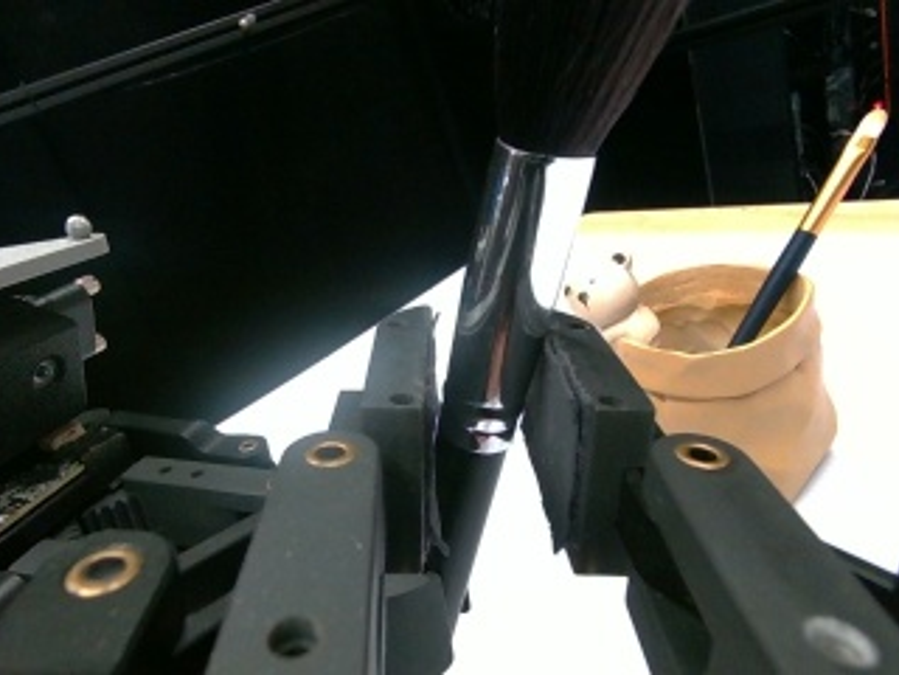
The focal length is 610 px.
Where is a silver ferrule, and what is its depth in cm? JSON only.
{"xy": [535, 192], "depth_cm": 7.9}
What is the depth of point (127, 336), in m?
1.012
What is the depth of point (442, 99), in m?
1.368
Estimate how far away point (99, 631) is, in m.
0.046
